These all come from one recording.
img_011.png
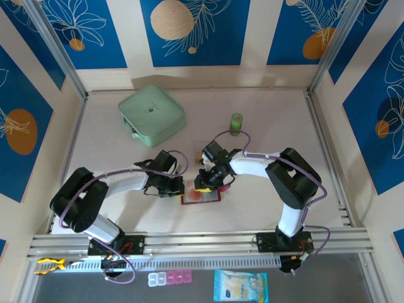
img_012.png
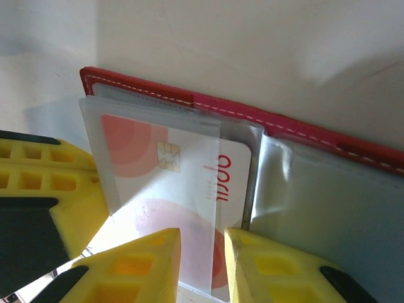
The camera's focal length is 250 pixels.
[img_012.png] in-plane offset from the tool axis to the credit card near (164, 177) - Left: 14 millimeters / up: 24 millimeters.
